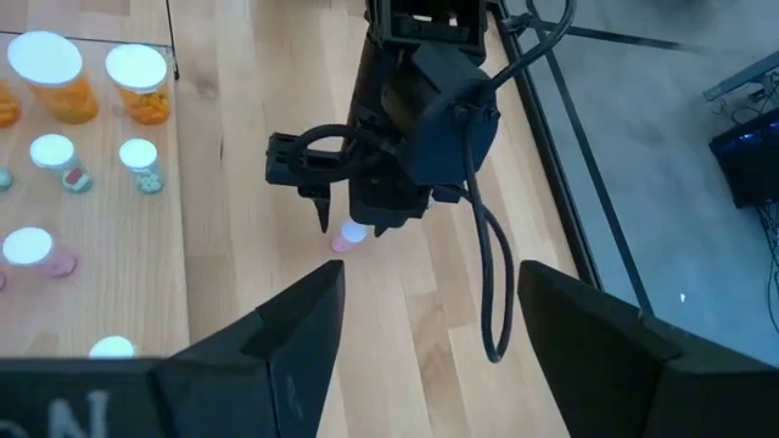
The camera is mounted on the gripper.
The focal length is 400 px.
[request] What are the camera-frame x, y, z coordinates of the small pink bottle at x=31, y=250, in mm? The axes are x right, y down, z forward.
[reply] (-252, 23, 272)
